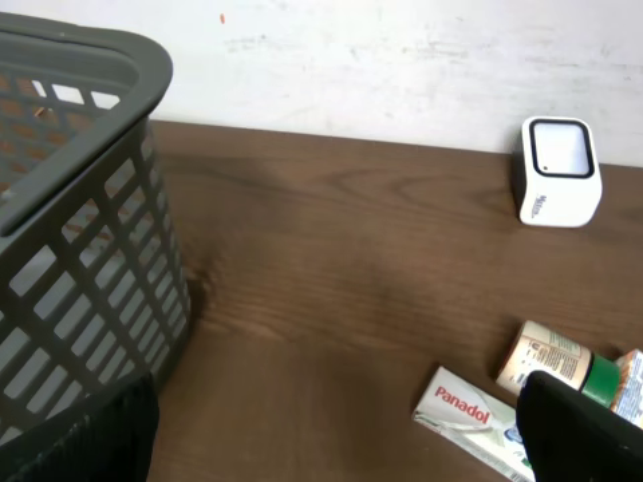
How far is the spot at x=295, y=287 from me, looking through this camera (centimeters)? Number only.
48.6

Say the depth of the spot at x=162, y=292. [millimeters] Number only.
352

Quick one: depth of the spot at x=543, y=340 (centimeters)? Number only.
36.5

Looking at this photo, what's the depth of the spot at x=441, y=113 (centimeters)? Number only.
60.1

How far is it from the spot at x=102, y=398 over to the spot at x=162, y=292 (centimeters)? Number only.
28.5

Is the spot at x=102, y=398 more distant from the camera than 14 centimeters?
Nope

